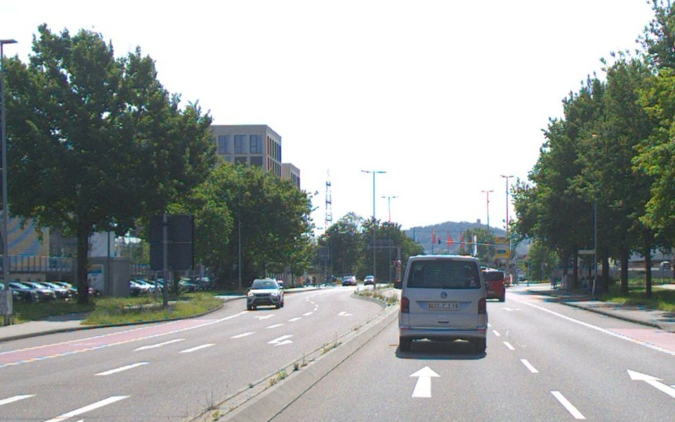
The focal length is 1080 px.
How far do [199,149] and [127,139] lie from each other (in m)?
5.24

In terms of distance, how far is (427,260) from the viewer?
71.1 feet

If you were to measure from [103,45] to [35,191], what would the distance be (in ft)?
26.0

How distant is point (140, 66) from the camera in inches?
2308

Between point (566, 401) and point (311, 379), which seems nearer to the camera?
point (566, 401)

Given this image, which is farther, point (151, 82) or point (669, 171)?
point (151, 82)

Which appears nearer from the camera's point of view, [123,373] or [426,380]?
[426,380]

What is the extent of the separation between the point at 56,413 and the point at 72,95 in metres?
46.2

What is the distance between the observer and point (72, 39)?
5894 centimetres

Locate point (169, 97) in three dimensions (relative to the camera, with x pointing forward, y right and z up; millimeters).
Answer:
(59033, -8775, 5693)

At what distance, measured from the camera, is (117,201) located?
180ft

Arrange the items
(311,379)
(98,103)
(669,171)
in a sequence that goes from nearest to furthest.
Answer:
(311,379)
(669,171)
(98,103)

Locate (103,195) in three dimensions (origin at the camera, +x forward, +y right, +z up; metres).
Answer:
(54.40, -11.28, 0.69)

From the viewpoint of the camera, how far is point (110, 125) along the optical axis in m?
65.5

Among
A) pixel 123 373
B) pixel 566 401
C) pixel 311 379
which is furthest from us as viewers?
pixel 123 373

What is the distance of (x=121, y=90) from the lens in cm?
5630

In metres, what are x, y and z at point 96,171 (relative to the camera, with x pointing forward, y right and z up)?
(57.46, -12.25, 1.88)

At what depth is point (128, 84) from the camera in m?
60.3

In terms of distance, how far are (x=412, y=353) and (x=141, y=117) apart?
38367 millimetres

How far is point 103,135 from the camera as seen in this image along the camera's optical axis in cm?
5488

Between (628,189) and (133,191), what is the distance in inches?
1063

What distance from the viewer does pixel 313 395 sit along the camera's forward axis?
14.3 metres

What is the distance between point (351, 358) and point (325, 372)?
3.92 m
